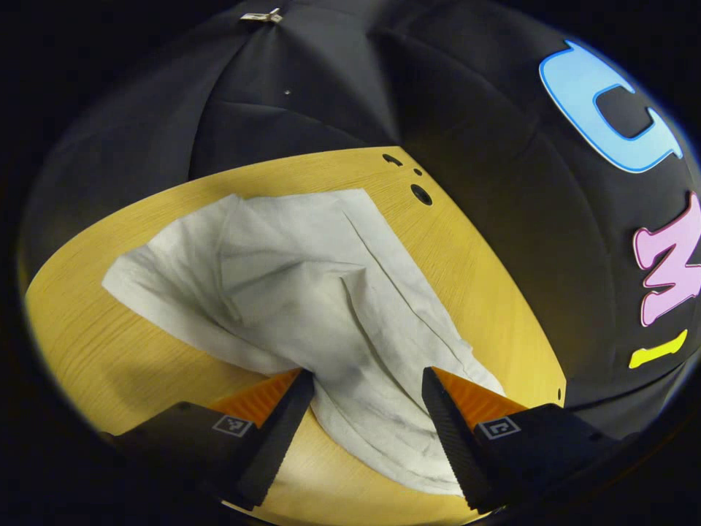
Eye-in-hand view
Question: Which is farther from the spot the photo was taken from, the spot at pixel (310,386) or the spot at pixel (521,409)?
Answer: the spot at pixel (310,386)

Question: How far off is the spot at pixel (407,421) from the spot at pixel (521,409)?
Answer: 12.5 centimetres

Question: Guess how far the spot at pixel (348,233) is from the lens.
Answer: 25.3 centimetres

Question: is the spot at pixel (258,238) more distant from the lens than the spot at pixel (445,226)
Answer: no

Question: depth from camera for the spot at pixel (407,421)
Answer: 15.4 centimetres

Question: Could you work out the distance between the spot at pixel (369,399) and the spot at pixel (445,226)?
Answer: 37.7 centimetres

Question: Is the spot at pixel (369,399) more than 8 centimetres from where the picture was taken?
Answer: yes

